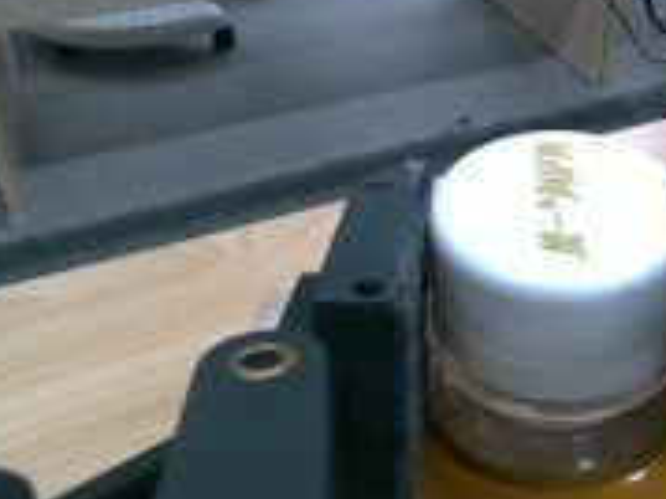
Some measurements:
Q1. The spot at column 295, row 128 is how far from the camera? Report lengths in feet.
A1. 5 feet

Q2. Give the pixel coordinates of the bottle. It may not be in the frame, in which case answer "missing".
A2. column 556, row 478

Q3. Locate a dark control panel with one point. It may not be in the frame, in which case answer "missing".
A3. missing

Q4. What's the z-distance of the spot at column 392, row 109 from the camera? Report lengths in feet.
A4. 5 feet

